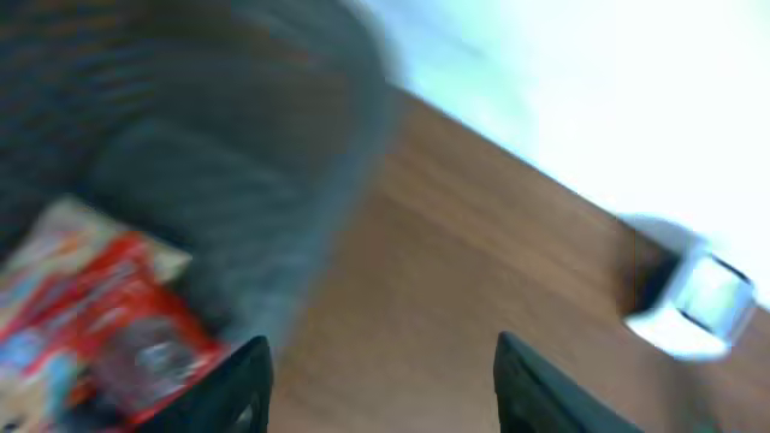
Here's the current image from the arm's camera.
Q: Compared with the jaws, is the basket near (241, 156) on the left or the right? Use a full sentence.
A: For alignment with the basket near (241, 156), the direction of travel is left.
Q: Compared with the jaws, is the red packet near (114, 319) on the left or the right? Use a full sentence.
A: For alignment with the red packet near (114, 319), the direction of travel is left.
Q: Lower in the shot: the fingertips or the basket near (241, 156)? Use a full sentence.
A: In the shot, the fingertips appear lower than the basket near (241, 156).
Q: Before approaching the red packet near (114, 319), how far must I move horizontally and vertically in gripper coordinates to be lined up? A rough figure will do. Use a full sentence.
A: To center the red packet near (114, 319) on the tool axis, the gripper moves 10 in to the left and 6 in down.
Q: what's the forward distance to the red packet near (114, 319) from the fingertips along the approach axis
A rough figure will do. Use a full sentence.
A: The approach-axis offset between the TCP and the red packet near (114, 319) is 8 in.
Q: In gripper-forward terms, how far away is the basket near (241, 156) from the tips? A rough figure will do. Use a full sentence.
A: To be level with the basket near (241, 156), the gripper must still advance 14 in.
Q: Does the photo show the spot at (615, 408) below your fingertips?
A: Yes.
